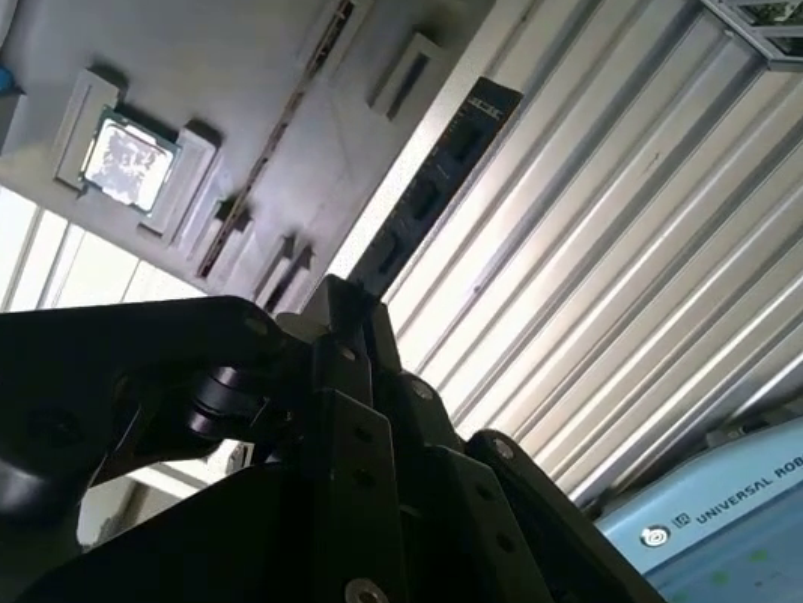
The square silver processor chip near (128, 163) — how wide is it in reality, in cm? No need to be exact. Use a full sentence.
A gripper closing on the square silver processor chip near (128, 163) needs an opening of about 3 cm.
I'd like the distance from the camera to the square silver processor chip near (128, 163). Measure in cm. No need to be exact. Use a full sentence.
Relative to the camera, the square silver processor chip near (128, 163) sits at a depth of 27 cm.
